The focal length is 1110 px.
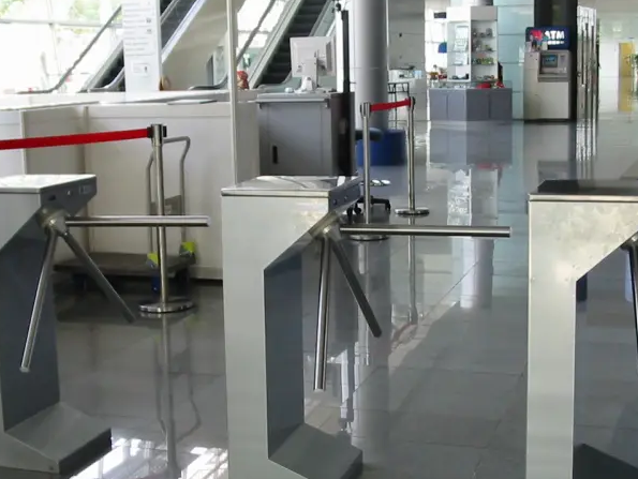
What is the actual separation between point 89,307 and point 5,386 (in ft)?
7.84

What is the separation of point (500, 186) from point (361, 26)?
11.6ft

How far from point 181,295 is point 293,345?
9.39 ft

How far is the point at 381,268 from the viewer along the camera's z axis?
6737 millimetres

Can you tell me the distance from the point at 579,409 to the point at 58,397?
6.06 ft

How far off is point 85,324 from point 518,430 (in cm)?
257

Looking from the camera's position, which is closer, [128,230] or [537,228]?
[537,228]

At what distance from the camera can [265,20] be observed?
53.9ft

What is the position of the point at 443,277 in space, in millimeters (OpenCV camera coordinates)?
(724, 219, 6468)

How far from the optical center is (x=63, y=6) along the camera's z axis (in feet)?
57.1

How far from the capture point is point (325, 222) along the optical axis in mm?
3116

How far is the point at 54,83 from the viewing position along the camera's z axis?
53.7 ft

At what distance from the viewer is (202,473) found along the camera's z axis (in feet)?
11.4

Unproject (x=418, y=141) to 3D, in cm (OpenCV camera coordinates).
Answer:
(148, -145, 1657)

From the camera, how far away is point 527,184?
423 inches

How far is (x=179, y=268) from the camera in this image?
6.29 metres

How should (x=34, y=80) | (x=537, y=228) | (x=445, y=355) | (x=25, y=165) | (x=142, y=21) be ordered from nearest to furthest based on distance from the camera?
(x=537, y=228), (x=445, y=355), (x=25, y=165), (x=142, y=21), (x=34, y=80)

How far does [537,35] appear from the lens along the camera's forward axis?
70.1 ft

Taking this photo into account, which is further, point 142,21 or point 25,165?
point 142,21

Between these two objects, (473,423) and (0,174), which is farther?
(0,174)

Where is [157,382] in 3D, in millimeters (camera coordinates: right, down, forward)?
(-660, 581, 4479)

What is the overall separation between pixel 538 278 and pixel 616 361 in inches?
71.2

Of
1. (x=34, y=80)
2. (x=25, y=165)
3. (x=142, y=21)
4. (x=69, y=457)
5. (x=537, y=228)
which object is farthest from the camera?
(x=34, y=80)
